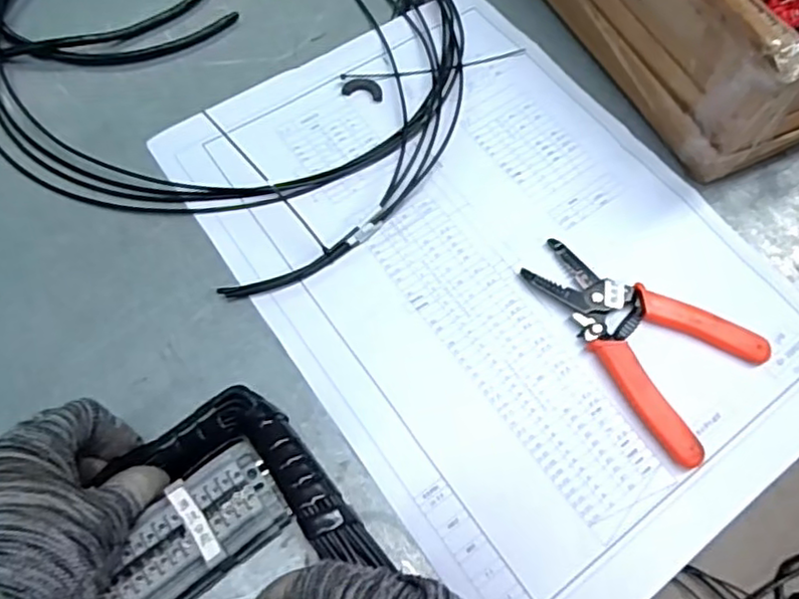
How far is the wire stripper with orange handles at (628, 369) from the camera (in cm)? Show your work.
Opposite edges: (555, 240), (752, 365)
Real size ≈ 14.5 cm
Size in the image = √((752 - 555)² + (365 - 240)²) = 233 px
Focal length ≈ 660 px
Distance = focal length × real size / size in the image = 660 × 14.5 / 233 = 41.1 cm
